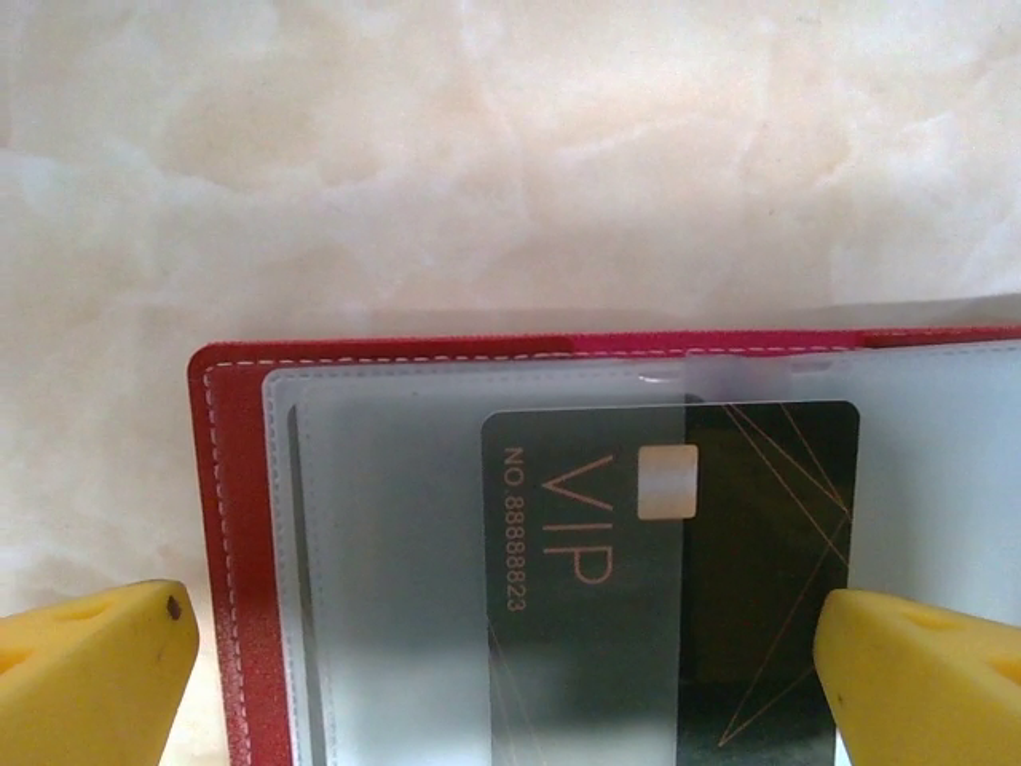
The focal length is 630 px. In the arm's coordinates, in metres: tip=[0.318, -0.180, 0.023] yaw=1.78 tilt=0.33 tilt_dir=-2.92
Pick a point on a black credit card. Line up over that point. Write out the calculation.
Black credit card: at (638, 573)
Where the gripper would land: (505, 607)
Error right in the picture ≈ 0.021 m
Error up in the picture ≈ 0.006 m
Picture right, in the arm's axes = (cos(yaw), sin(yaw)) = (cos(1.78), sin(1.78)) = (-0.208, 0.978)
Picture up, in the arm's axes = (-sin(yaw), cos(yaw)) = (-0.978, -0.208)
Move = error right × picture right + error up × picture up = 0.021 × (-0.208, 0.978) + 0.006 × (-0.978, -0.208) = (-0.010, 0.019) m
New position = tip + move = (0.318, -0.180) + (-0.010, 0.019) = (0.308, -0.161) m
Distance to move = √((-0.010)² + 0.019²) = 0.021 m
Lined up before the move (within 0.02 m)? 0.021 ≥ 0.02, so no
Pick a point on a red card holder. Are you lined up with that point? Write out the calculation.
Red card holder: at (235, 525)
Where the gripper would land: (505, 607)
Error right in the picture ≈ -0.042 m
Error up in the picture ≈ 0.012 m
Picture right, in the arm's axes = (cos(yaw), sin(yaw)) = (cos(1.78), sin(1.78)) = (-0.208, 0.978)
Picture up, in the arm's axes = (-sin(yaw), cos(yaw)) = (-0.978, -0.208)
Move = error right × picture right + error up × picture up = -0.042 × (-0.208, 0.978) + 0.012 × (-0.978, -0.208) = (-0.003, -0.044) m
New position = tip + move = (0.318, -0.180) + (-0.003, -0.044) = (0.315, -0.224) m
Distance to move = √((-0.003)² + (-0.044)²) = 0.044 m
Lined up (within 0.02 m)? 0.044 ≥ 0.02, so no
